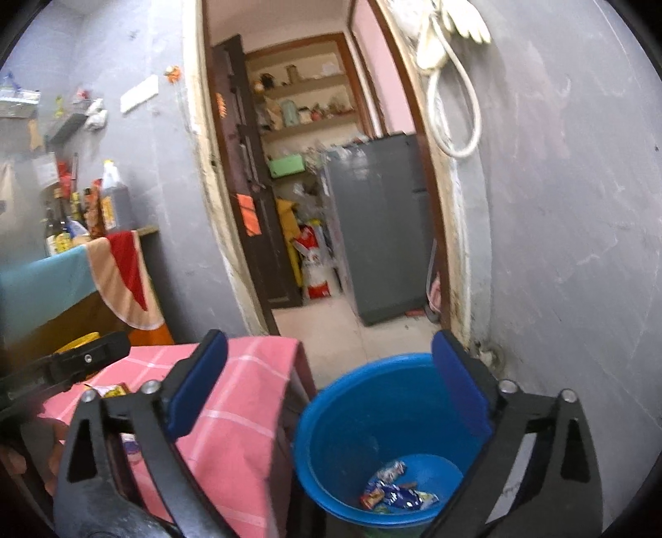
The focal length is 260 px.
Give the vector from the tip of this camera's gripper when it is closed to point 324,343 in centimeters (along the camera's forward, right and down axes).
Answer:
(106.6, -1.3, 35.2)

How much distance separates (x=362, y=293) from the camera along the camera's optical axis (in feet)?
3.824

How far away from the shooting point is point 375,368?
0.368 metres

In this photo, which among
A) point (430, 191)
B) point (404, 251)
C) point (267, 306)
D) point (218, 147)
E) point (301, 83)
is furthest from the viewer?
point (301, 83)

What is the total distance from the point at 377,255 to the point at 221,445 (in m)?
1.022

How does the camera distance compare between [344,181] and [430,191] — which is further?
[344,181]

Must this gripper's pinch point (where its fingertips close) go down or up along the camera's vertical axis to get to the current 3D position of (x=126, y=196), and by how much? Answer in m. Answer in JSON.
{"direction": "up", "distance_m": 0.229}

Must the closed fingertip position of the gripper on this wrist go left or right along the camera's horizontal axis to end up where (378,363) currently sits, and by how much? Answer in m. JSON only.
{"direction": "right", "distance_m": 0.081}

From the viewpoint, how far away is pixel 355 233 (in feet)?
3.568

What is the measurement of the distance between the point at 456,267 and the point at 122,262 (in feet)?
3.290

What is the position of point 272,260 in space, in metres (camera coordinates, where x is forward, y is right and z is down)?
(1.577, -0.338, -0.017)

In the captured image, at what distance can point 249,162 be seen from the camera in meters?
1.423

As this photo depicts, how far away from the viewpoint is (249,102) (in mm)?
1324

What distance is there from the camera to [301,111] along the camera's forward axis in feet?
5.807

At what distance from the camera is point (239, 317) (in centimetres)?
78.9

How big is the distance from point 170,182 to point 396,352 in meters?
1.054

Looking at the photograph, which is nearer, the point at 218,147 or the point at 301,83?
the point at 218,147

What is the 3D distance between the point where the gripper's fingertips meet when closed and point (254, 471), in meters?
0.155

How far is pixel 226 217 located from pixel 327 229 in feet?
3.366

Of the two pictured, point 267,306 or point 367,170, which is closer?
point 267,306

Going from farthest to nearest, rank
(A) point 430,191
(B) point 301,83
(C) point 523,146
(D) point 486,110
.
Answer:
(B) point 301,83 > (A) point 430,191 > (D) point 486,110 > (C) point 523,146

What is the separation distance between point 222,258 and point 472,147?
79.9 centimetres

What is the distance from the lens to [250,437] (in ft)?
0.618

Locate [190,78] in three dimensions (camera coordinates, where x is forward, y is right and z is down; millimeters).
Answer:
(575, -446, -604)

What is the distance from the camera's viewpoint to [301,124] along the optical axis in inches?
69.28

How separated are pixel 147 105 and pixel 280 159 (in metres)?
1.177

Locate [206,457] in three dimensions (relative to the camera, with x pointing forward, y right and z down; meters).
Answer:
(0.155, -0.105, 0.170)
